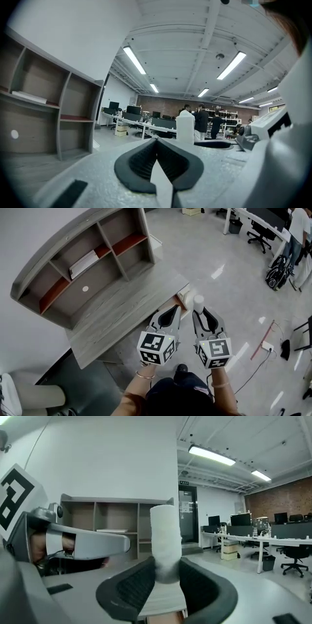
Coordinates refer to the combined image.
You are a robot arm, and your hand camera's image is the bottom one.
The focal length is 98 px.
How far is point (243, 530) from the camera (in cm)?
197.2
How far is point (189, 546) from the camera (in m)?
3.717
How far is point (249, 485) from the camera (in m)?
3.779
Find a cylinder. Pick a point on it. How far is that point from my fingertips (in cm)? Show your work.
Where the fingertips would meet: at (161, 554), depth ≈ 10.7 cm
Cylinder: at (165, 534), depth ≈ 10.3 cm
Ahead = object depth - fingertip depth = 10.3 - 10.7 = -0.4 cm
Right of the fingertips ≈ 0.5 cm
Down from the fingertips ≈ -2.5 cm
Total distance = √(ahead² + right² + down²) = √((-0.4)² + 0.5² + (-2.5)²) = 2.6 cm
